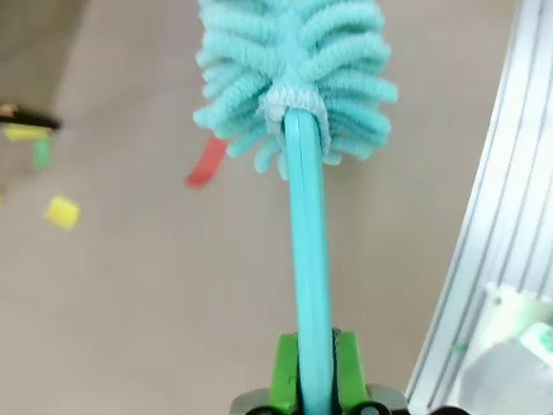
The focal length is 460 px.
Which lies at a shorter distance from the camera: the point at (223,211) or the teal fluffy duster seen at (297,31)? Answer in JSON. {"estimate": "teal fluffy duster seen at (297,31)"}
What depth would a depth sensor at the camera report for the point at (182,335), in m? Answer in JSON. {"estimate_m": 0.419}
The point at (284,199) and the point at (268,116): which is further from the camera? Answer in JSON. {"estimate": "point at (284,199)"}
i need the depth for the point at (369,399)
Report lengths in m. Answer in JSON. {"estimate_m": 0.107}
